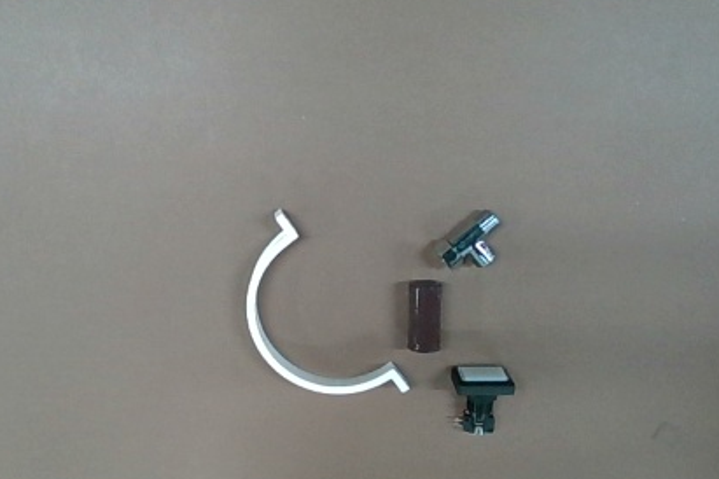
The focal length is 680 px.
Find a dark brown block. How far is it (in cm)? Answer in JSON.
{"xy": [425, 315], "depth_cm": 59.7}
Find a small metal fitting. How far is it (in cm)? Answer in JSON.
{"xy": [469, 236], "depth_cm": 58.8}
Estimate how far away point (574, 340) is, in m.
0.618
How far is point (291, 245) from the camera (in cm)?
61.4
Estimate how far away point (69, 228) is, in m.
0.623
